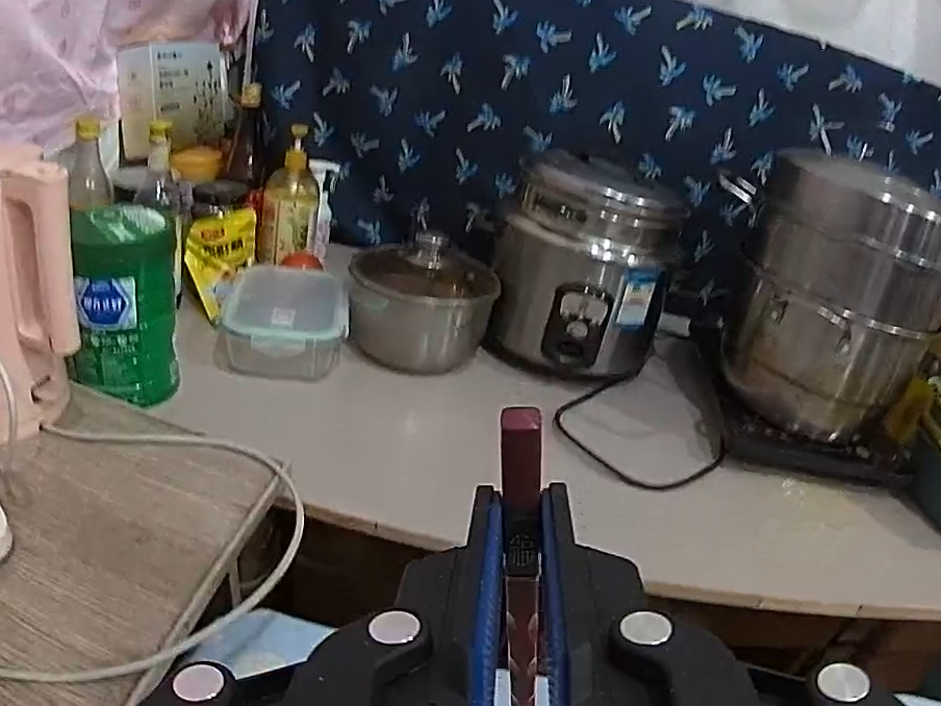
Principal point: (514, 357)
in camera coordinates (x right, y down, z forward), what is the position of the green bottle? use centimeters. (-36.6, -2.8, 50.9)
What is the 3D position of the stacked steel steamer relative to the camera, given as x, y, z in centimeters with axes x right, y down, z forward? (35.2, -4.4, 64.4)
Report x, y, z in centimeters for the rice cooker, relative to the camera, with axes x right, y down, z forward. (8.0, -6.5, 75.0)
